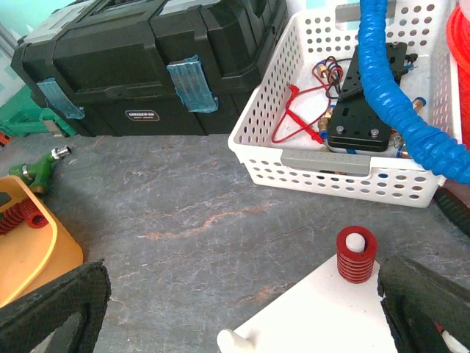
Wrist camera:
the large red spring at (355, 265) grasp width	2.7 centimeters
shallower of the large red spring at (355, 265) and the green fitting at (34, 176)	the large red spring
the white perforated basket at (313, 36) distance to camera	45.2 centimeters
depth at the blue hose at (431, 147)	20.5 centimeters
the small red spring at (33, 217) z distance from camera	41.8 centimeters
